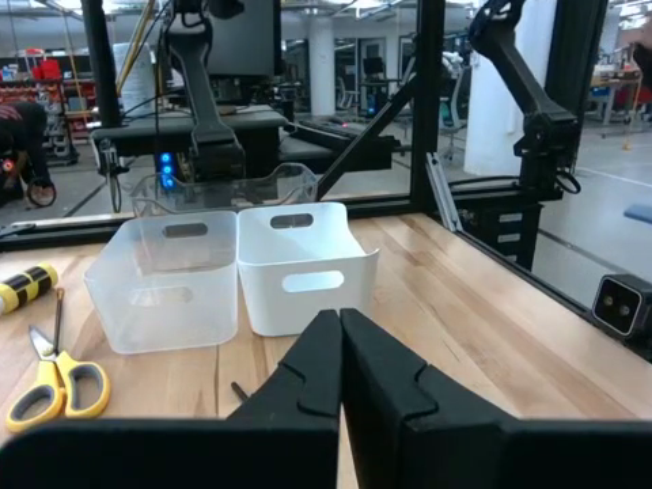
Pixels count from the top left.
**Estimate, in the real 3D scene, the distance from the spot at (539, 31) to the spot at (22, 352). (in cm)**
507.4 centimeters

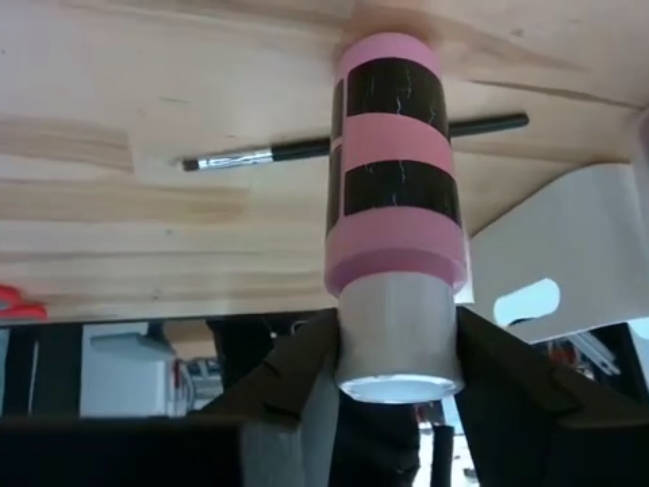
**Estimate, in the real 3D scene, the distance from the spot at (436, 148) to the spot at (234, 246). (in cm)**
19.7 centimeters

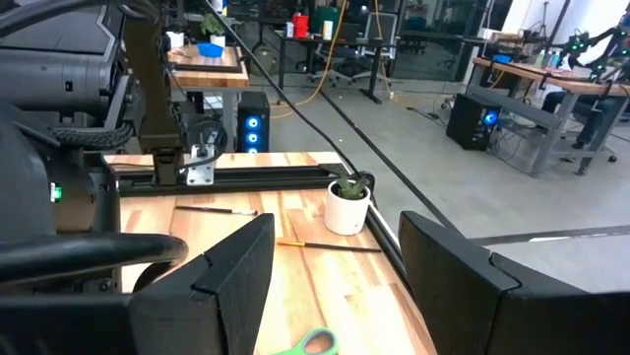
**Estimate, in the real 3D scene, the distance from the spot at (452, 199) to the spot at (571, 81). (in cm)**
144.1 centimeters

